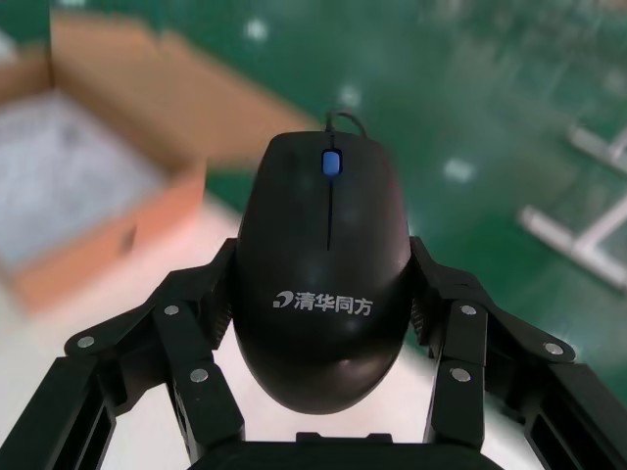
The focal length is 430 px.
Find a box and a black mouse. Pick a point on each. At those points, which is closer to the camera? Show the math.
Box: at (194, 117), depth: about 43.5 cm
Black mouse: at (321, 303), depth: about 12.1 cm
Compare the depths: 12.1 < 43.5
Answer: black mouse
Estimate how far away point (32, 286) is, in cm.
29.3
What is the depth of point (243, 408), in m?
0.310
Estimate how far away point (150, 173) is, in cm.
42.1
